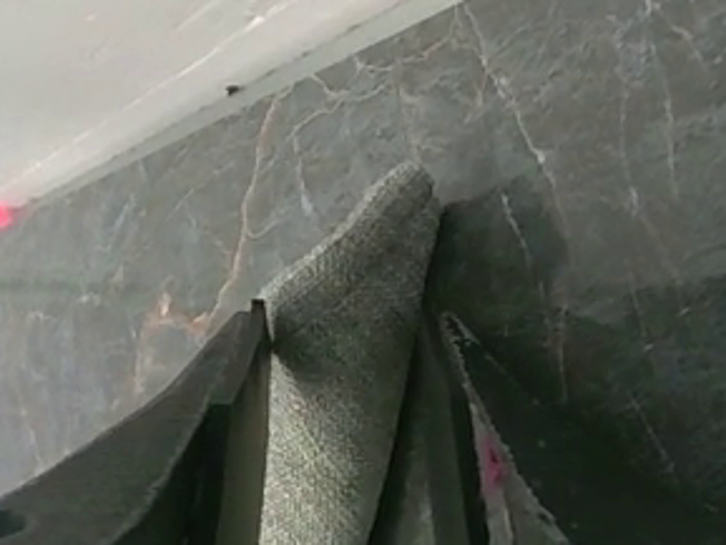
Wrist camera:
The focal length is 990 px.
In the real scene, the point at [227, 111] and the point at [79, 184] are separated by 119 mm, point to point.
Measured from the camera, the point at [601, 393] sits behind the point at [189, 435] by 32 mm.
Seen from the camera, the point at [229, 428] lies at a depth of 100 mm.
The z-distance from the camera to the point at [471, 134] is 152 mm.
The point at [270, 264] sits 209 mm from the camera.
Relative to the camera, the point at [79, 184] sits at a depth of 334 mm.
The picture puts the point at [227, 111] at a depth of 235 mm.
